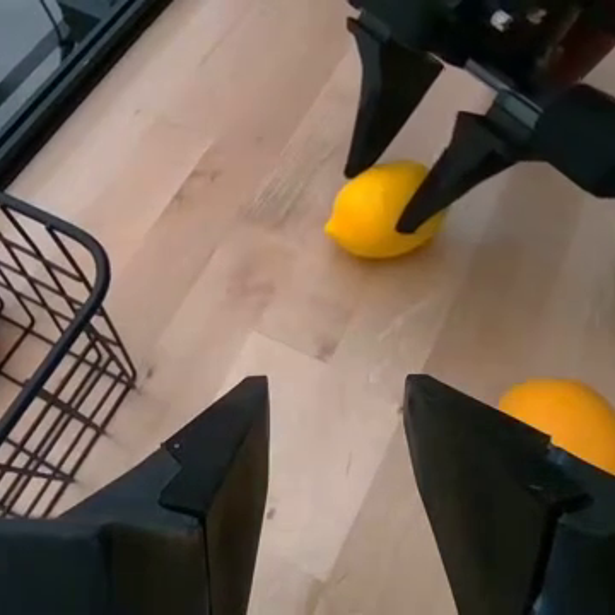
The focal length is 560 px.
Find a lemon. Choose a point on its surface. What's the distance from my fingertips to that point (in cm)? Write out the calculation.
Where the fingertips would meet: at (335, 410), depth ≈ 11.0 cm
Lemon: at (373, 197), depth ≈ 29.4 cm
Ahead = object depth − fingertip depth = 29.4 − 11.0 = 18.4 cm
Right of the fingertips ≈ 3.7 cm
Down from the fingertips ≈ -8.1 cm
Distance = √(ahead² + right² + down²) = √(18.4² + 3.7² + (-8.1)²) = 20.4 cm
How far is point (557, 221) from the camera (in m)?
0.327
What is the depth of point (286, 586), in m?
0.256
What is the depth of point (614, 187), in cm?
20.8
